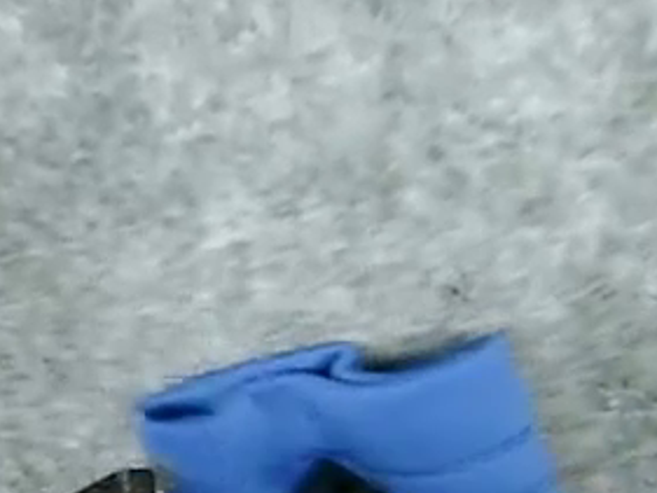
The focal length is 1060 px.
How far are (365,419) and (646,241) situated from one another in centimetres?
3.4

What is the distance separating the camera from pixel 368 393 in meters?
0.116

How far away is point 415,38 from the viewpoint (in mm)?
105

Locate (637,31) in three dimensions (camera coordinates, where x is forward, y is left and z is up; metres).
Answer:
(0.106, -0.028, 0.020)

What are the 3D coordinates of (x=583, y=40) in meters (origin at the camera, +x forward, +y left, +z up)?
(0.106, -0.024, 0.019)

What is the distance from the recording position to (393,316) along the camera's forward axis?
0.118m

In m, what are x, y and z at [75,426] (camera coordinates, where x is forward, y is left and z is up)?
(0.124, 0.030, -0.021)

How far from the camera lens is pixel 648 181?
11.3 cm

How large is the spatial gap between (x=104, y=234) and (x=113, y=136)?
1.1 cm

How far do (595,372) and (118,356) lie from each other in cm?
5.4

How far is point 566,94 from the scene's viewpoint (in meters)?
0.108

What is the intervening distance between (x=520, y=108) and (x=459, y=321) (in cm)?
2.4

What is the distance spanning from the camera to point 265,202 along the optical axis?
112 millimetres

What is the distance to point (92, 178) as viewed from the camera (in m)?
0.110

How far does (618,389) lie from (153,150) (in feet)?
0.192

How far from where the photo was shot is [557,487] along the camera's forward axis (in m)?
0.126

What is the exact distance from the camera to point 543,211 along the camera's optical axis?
0.114 meters
